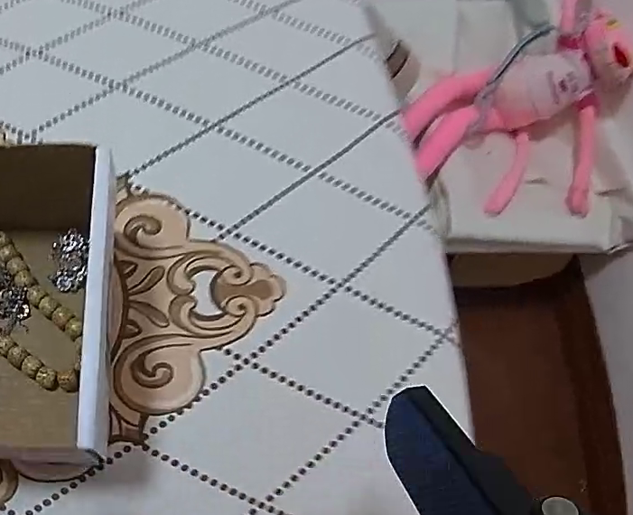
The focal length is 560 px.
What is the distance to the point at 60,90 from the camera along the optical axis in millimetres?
287

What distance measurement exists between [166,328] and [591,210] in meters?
0.640

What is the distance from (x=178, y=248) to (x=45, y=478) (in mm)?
127

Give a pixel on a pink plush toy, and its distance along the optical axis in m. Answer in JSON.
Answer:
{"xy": [528, 88], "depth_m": 0.686}

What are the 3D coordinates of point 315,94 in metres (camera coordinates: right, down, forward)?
(0.002, -0.099, 0.333)

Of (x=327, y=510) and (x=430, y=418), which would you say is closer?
(x=430, y=418)

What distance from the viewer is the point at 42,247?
244mm

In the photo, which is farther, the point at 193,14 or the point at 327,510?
the point at 193,14

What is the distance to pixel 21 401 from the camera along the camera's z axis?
21.4 centimetres

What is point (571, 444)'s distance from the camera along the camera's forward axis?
77.2 centimetres

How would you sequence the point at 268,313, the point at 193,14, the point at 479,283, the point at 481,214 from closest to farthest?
the point at 268,313 < the point at 193,14 < the point at 481,214 < the point at 479,283

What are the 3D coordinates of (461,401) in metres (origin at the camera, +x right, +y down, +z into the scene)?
(0.078, 0.072, 0.274)

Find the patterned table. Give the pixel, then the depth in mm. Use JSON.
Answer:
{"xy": [248, 196], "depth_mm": 290}

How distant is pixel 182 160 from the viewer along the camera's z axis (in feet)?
0.948

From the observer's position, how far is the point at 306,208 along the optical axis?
296mm

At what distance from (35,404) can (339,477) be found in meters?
0.141

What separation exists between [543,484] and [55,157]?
795 millimetres

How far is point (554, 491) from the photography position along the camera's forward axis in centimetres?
73.6

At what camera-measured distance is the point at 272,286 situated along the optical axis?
27.2 cm

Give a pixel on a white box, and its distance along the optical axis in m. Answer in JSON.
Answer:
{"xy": [519, 196], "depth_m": 0.679}
